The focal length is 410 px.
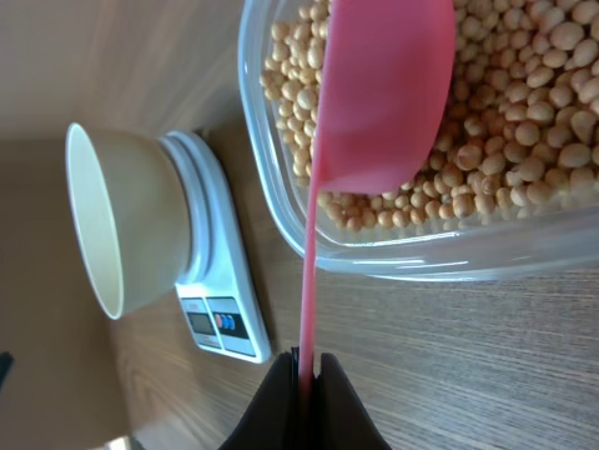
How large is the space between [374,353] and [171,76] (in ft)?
1.11

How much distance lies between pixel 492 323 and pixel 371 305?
75mm

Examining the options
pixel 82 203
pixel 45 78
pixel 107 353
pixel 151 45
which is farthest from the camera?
pixel 107 353

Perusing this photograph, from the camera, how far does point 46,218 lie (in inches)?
39.61

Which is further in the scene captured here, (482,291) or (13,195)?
(13,195)

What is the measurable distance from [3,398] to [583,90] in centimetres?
118.1

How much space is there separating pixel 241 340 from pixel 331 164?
0.898 feet

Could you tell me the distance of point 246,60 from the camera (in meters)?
0.16

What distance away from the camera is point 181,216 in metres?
0.32

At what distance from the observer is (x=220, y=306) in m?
0.37

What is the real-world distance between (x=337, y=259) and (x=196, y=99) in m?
0.29

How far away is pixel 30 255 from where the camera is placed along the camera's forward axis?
978 mm

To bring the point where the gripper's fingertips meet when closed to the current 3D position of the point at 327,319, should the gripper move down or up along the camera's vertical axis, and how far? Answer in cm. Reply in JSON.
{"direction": "down", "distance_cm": 2.9}

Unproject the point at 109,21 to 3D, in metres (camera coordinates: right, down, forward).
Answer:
(-0.263, -0.281, 0.562)

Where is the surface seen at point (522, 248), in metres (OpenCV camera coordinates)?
(0.052, 0.005, 0.093)

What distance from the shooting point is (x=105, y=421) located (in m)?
1.03

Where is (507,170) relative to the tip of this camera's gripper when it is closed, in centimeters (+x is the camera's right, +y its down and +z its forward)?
(5.9, -5.1, 2.2)

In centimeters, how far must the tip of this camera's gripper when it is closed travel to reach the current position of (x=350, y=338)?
16.9

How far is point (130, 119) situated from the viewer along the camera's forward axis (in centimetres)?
56.2

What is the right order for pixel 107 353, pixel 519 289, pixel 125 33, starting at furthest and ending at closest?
pixel 107 353, pixel 125 33, pixel 519 289

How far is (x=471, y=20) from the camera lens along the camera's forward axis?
12.4cm

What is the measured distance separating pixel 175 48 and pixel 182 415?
511mm

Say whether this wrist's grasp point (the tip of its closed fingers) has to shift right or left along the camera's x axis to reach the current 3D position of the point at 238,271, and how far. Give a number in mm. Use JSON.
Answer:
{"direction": "left", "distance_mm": 51}

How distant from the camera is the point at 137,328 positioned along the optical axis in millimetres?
750

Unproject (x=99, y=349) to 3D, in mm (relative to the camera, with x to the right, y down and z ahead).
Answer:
(-510, 317, 1038)

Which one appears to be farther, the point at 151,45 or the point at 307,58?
the point at 151,45

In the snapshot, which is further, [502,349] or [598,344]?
[502,349]
